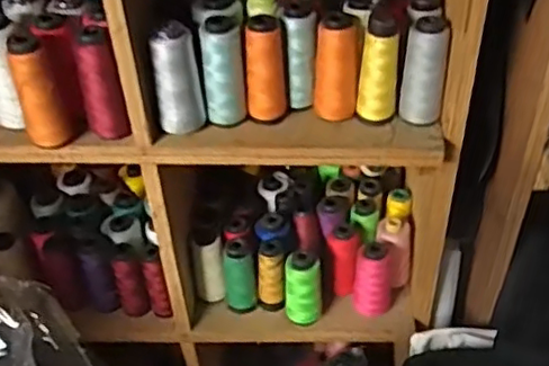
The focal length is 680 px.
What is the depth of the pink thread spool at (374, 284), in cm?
94.7
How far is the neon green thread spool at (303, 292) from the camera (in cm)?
93.5
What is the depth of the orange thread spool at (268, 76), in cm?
74.2
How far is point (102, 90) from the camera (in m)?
0.69
